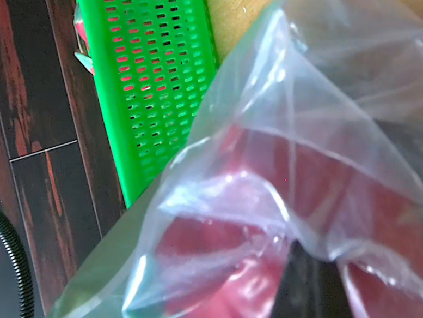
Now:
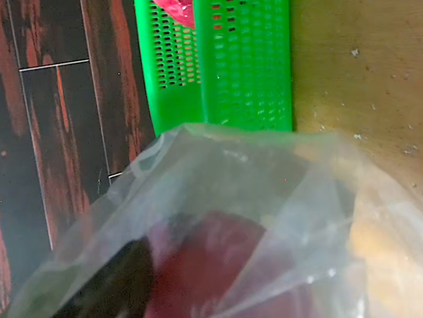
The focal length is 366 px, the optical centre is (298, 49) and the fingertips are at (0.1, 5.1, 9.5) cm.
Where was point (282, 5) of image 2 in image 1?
[204, 57]
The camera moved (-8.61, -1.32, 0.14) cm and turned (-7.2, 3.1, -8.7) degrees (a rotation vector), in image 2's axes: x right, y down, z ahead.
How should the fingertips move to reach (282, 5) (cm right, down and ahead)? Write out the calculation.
In image 1: (204, 57)
Lens distortion: small
Corrected for the turn = (204, 57) rotated by (7.2, -3.1, 8.7) degrees = (185, -5)
Disparity in x = 185 - 282 = -97 px
Pixels from centre = 185 - 298 = -113 px
Depth = (focal length * move right - pixels from centre * move ahead) / disparity = (366 * (-8.61) - (-113) * 0.14) / (-97) = (-3151.26 - (-15.82)) / (-97) = -3135.44 / (-97) = 32.3 cm
Right of the camera ≈ -1.5 cm
Down from the camera ≈ -3.6 cm
From the fingertips = (right, down, depth) - fingertips = (-1.5, -3.6, 32.3) - (0.1, 5.1, 9.5) = (-1.6, -8.7, 22.8) cm
Is that point where the fingertips would close? no
